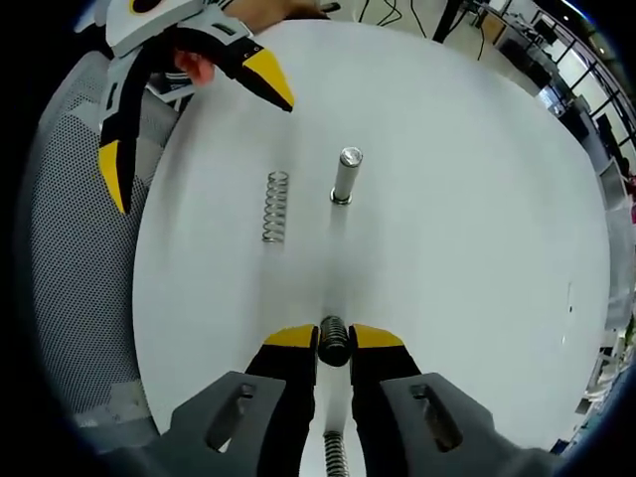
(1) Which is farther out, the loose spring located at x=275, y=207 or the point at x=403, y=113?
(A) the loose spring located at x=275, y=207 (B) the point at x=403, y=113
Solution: B
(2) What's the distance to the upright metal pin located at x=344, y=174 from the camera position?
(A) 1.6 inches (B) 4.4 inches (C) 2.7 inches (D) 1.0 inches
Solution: B
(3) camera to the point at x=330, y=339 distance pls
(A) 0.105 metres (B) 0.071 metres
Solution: A
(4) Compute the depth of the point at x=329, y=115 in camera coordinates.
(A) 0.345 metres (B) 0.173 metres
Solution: B
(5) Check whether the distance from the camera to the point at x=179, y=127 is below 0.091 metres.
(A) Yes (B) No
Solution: B
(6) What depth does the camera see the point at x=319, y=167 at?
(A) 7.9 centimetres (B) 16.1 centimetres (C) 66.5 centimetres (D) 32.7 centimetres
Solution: B
